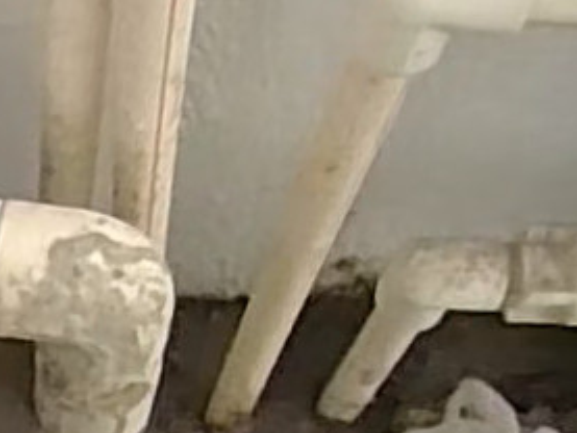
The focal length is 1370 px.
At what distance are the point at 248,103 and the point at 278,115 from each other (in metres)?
0.013

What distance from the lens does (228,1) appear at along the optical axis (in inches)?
19.90

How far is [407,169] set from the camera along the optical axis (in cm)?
63.3

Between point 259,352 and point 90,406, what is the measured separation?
164 millimetres

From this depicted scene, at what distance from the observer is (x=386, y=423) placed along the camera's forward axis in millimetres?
716

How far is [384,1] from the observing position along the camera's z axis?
0.384m

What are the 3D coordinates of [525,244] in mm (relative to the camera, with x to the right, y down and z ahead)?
(93, 11, 557)

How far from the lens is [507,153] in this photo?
2.033 ft

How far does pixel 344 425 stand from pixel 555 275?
20.5cm

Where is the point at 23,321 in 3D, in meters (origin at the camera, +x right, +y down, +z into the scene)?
(-0.077, 0.031, 0.397)

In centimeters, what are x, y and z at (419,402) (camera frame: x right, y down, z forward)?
(7.2, 10.3, 76.6)

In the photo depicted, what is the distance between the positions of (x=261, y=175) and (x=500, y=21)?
23.6 centimetres

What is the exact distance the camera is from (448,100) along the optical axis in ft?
1.912

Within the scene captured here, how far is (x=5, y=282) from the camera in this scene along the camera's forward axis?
1.285 feet

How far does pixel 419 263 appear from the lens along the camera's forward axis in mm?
545

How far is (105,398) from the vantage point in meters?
0.455
